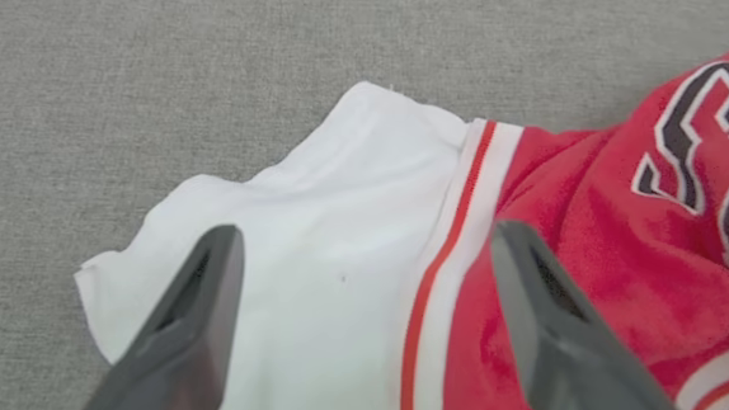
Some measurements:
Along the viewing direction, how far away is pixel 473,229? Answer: approximately 7.9 inches
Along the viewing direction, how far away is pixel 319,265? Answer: approximately 7.6 inches
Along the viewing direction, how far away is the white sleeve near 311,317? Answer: approximately 7.5 inches
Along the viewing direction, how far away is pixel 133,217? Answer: approximately 8.5 inches
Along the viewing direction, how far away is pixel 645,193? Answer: approximately 7.4 inches
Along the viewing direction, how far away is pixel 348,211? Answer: approximately 8.0 inches
